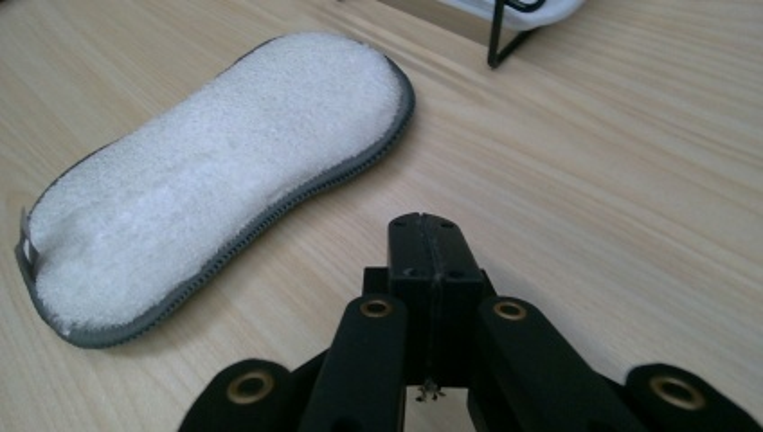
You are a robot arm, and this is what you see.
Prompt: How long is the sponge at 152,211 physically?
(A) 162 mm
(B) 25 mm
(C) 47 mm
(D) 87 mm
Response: A

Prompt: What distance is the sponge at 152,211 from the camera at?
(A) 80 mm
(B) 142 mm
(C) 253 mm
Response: B

